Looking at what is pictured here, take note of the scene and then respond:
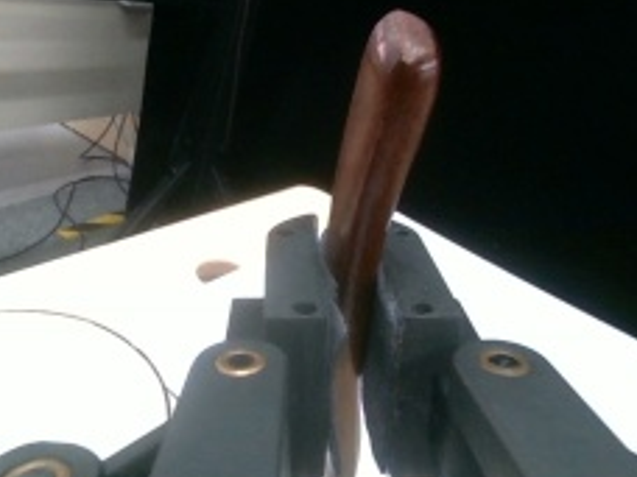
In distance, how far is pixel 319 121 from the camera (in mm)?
1506

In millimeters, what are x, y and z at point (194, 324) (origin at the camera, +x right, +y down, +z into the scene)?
(-86, 59, 412)

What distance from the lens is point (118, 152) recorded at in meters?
2.14

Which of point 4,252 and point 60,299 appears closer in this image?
point 60,299

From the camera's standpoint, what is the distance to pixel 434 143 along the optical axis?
1.36 metres

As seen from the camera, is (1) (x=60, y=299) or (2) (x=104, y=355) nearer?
(2) (x=104, y=355)

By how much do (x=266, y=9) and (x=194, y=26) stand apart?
20.5 cm

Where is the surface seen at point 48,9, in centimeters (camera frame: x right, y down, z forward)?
(-67.8, -57.5, 146.7)

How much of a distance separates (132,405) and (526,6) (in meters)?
1.19

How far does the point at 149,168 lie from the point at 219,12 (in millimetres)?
419

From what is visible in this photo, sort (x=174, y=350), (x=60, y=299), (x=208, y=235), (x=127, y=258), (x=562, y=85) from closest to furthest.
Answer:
(x=174, y=350) < (x=60, y=299) < (x=127, y=258) < (x=208, y=235) < (x=562, y=85)

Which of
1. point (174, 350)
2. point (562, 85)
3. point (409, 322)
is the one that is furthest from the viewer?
point (562, 85)

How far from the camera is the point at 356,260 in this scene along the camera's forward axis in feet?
0.29

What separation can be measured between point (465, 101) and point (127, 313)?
1043 millimetres

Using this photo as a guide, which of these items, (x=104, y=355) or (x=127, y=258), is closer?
(x=104, y=355)

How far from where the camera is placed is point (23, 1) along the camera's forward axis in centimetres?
139.9

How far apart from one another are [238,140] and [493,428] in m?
1.63

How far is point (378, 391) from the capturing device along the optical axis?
8.7 centimetres

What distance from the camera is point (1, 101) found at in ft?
4.84

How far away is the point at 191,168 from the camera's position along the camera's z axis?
160.5 centimetres

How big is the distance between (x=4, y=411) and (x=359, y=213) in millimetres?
244

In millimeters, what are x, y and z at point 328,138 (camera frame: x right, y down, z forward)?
(21, -249, 1501)

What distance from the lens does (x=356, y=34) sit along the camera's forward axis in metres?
1.41
